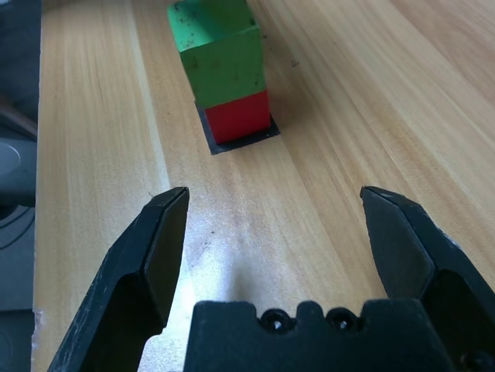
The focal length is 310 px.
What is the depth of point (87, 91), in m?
0.244
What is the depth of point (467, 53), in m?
0.212
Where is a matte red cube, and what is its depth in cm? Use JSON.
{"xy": [237, 116], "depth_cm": 18.3}
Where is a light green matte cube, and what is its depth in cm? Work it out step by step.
Location: (225, 66)
Opposite edges: (181, 58), (260, 36)
Span in the image = √((260 - 181)² + (58 - 36)²) = 82 px
True span ≈ 3.7 cm
Distance = focal length × true span / span in the image = 310 × 3.7 / 82 = 14.0 cm
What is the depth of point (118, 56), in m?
0.260
